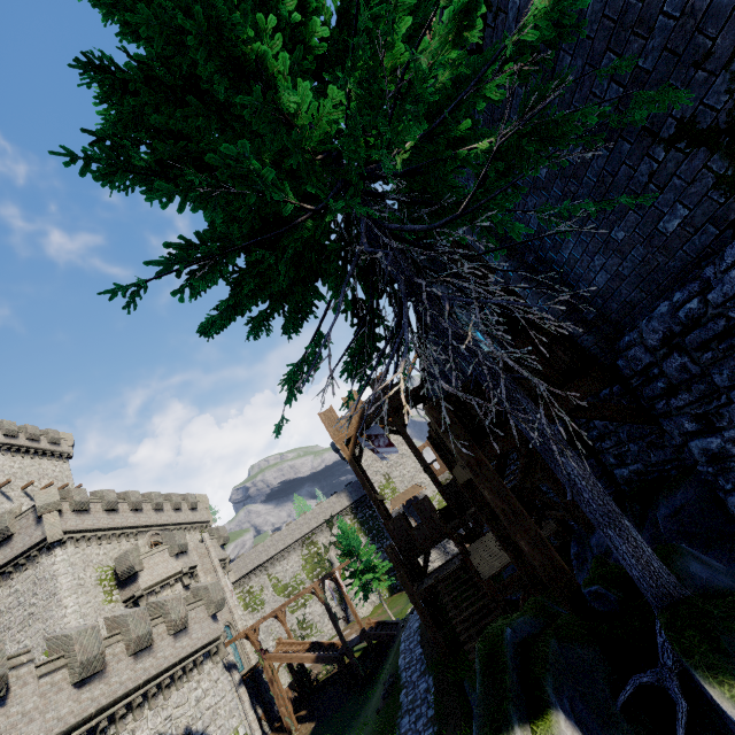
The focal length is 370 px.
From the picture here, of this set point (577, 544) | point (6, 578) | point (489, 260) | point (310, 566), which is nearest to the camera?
point (489, 260)

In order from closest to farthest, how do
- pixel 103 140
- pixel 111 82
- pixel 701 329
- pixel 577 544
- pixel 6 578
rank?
pixel 103 140
pixel 111 82
pixel 701 329
pixel 577 544
pixel 6 578

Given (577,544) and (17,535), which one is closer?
(577,544)

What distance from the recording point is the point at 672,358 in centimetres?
476

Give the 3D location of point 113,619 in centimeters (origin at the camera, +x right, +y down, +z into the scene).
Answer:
(-1269, 1257, 1833)

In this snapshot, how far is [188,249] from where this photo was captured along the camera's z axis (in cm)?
284

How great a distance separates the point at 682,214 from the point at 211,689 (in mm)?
29874

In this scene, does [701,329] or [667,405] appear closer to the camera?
[701,329]

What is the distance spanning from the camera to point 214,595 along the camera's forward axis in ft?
81.1

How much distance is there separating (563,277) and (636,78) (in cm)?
314

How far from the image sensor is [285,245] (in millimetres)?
4805

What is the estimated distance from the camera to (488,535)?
1817cm

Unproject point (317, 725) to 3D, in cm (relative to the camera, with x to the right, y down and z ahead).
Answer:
(-353, 2531, 2600)

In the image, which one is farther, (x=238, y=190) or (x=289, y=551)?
(x=289, y=551)

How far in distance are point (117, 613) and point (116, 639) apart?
1.25 metres

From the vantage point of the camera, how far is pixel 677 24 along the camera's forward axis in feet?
10.8

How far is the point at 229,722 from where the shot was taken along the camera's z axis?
69.9ft

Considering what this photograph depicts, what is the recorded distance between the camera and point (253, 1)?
337 cm

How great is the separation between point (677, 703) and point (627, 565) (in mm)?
932

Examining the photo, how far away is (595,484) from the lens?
11.4ft

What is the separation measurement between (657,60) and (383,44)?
289cm

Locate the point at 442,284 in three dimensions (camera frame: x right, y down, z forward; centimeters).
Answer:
(91, -101, 445)

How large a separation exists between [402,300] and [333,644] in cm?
3692
